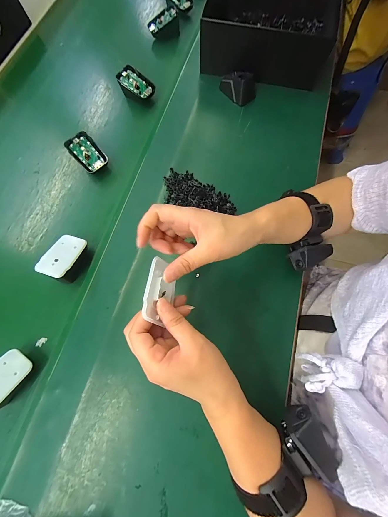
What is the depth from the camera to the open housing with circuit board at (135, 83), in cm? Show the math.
Opposite edges: (118, 72), (150, 98)
Actual size across the view ≈ 8.4 cm
Size in the image = sqrt((150 - 118)^2 + (98 - 72)^2) = 41 px
Focal length ≈ 230 px
Depth = focal length * actual size / size in the image = 230 * 8.4 / 41 = 47.1 cm
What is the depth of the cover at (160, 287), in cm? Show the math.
Opposite edges: (167, 263), (152, 323)
Actual size across the view ≈ 6.6 cm
Size in the image = sqrt((167 - 152)^2 + (323 - 263)^2) = 62 px
Depth = focal length * actual size / size in the image = 230 * 6.6 / 62 = 24.5 cm
